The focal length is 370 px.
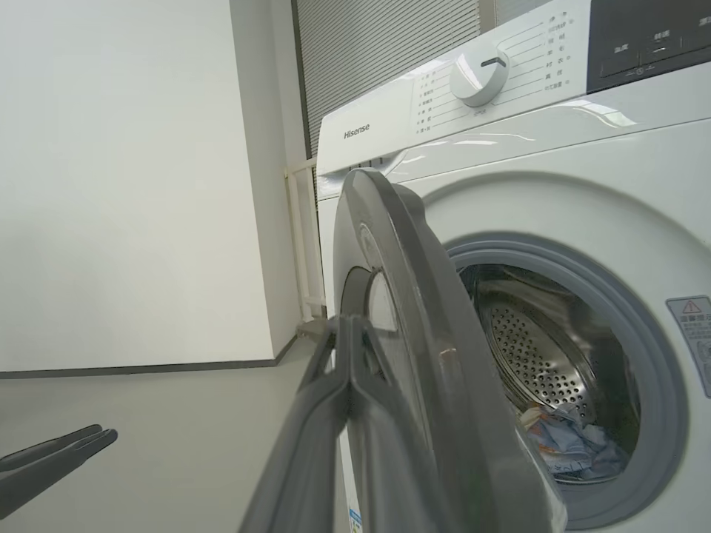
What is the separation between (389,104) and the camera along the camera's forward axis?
17.97 inches

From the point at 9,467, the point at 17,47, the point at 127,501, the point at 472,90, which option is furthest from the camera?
the point at 17,47

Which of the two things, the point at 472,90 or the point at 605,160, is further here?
the point at 472,90

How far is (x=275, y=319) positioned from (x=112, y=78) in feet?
4.207

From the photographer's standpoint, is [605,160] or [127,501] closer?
[605,160]

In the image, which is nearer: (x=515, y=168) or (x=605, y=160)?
(x=605, y=160)

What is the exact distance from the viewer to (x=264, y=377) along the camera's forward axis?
1.616 meters

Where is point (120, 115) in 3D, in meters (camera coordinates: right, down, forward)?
(-1.015, -0.656, 1.482)

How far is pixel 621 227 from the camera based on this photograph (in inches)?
11.85

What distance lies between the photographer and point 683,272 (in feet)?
0.906

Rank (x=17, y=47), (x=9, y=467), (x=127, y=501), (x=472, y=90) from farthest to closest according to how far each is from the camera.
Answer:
(x=17, y=47)
(x=127, y=501)
(x=472, y=90)
(x=9, y=467)

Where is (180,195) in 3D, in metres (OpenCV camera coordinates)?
(-0.780, -0.317, 1.564)

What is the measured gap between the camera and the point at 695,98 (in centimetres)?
24.9

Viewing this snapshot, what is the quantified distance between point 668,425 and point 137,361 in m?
2.013

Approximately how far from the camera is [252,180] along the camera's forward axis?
1558 millimetres

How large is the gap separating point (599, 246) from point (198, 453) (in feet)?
3.949

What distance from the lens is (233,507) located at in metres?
0.865

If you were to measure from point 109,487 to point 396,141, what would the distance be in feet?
3.877

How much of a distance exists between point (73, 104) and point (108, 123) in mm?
179

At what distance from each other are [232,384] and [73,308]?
91.5cm

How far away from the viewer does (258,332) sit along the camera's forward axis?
1.711 metres

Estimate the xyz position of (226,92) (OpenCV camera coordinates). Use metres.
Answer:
(-0.537, -0.726, 1.464)

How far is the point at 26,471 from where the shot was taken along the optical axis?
10.02 inches
